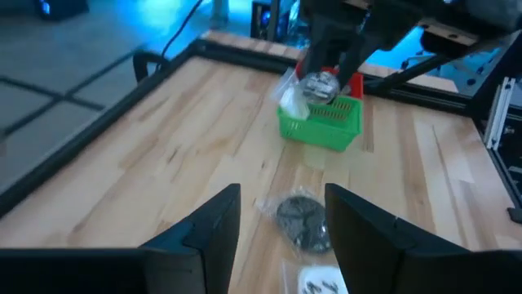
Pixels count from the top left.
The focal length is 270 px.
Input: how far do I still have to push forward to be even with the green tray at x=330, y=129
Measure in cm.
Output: Roughly 34.8 cm.
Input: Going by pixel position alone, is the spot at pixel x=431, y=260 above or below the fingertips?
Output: Below.
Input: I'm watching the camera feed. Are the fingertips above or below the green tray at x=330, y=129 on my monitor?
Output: Below.
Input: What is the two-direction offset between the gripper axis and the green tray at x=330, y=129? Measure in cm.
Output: Right 10.7 cm, down 6.9 cm.
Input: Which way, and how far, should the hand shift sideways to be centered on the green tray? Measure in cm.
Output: Right 10.7 cm.
